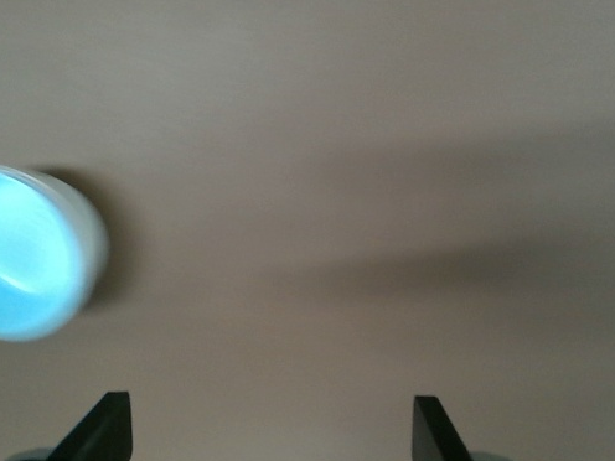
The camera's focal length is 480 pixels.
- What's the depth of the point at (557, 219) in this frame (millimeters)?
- 339 millimetres
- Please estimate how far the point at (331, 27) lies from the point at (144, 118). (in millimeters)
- 149 millimetres
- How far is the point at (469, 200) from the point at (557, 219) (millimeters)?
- 64 millimetres
